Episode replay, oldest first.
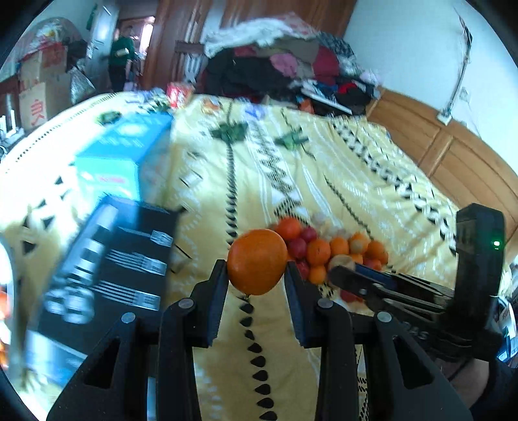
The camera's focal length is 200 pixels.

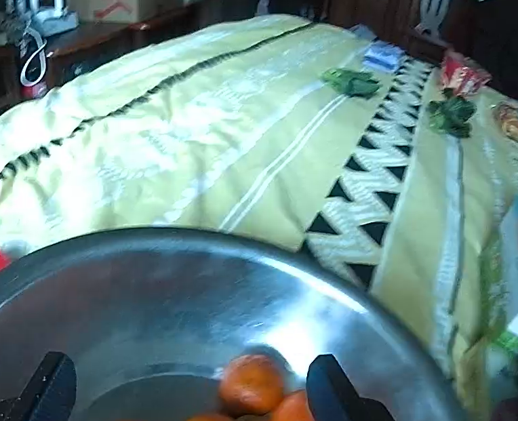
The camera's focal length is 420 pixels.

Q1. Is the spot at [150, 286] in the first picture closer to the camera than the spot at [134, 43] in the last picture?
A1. yes

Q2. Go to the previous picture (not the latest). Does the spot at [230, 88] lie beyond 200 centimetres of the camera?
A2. no

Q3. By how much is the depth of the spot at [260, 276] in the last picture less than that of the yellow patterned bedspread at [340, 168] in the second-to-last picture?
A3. 40.6 centimetres

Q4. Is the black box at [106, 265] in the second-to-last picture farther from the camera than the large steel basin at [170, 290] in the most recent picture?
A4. no

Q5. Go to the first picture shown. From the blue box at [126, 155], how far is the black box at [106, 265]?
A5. about 10.2 centimetres

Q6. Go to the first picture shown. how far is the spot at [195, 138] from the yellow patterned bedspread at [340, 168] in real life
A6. about 51.1 centimetres

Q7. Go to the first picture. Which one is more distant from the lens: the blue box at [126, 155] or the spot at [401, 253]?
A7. the spot at [401, 253]

